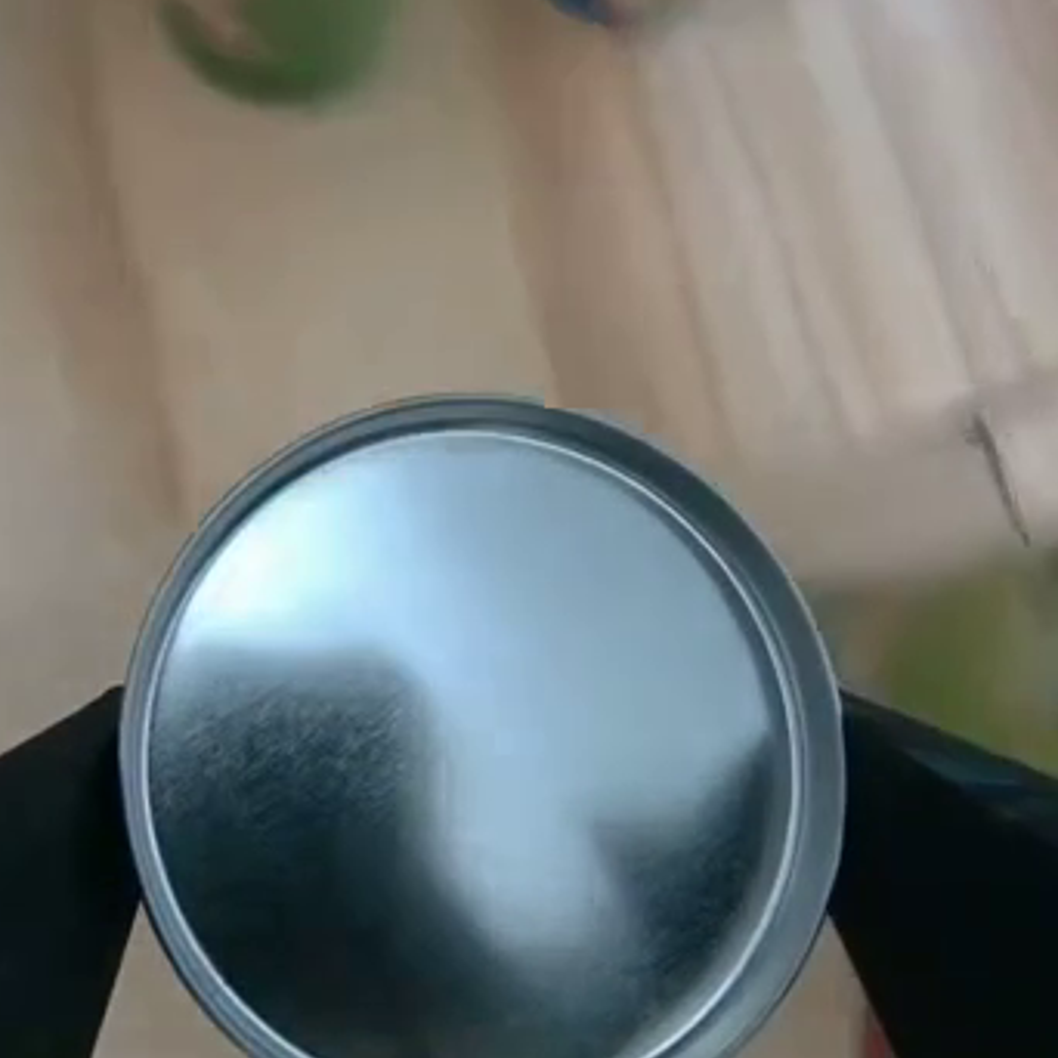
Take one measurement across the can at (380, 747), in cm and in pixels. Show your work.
Real size ≈ 6.7 cm
Edge pixels: (122, 747), (839, 747)
Size in the image = 839 - 122 = 717 px
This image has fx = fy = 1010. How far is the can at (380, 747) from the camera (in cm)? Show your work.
Depth = focal length * real size / size in the image = 1010 * 6.7 / 717 = 9.4 cm
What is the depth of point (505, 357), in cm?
29.0
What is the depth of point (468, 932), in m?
0.088
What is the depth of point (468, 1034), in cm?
8.5
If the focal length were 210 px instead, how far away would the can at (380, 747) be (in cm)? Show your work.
Depth = focal length * real size / size in the image = 210 * 6.7 / 717 = 2.0 cm
